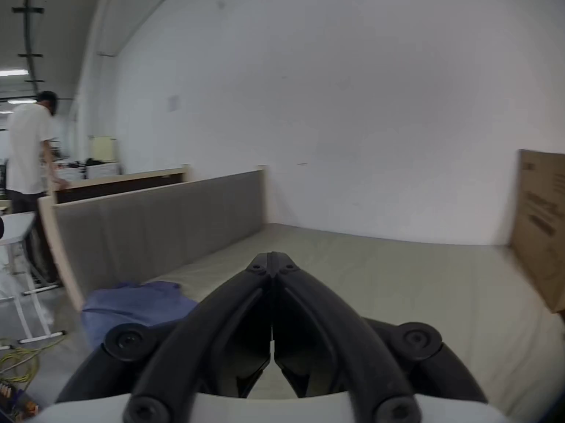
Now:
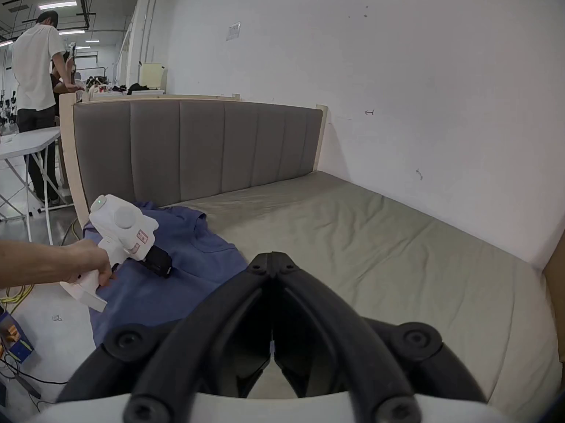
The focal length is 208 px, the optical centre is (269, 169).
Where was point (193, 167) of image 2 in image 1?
[160, 247]
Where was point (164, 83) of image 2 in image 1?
[116, 155]
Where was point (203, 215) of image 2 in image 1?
[177, 285]
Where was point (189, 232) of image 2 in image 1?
[168, 301]
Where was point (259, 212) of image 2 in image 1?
[223, 273]
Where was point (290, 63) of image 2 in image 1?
[228, 130]
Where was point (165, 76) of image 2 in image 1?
[116, 148]
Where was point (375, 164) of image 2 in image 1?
[318, 205]
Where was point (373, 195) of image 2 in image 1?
[321, 234]
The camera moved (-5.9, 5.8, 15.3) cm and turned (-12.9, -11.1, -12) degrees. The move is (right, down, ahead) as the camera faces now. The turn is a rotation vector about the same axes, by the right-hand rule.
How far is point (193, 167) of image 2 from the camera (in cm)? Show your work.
In image 1: (160, 247)
Lens distortion: too large to triangulate
Depth by eye ≈ 69.1 cm
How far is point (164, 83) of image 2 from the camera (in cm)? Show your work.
In image 1: (116, 155)
Lens distortion: too large to triangulate
Depth by eye ≈ 333.4 cm
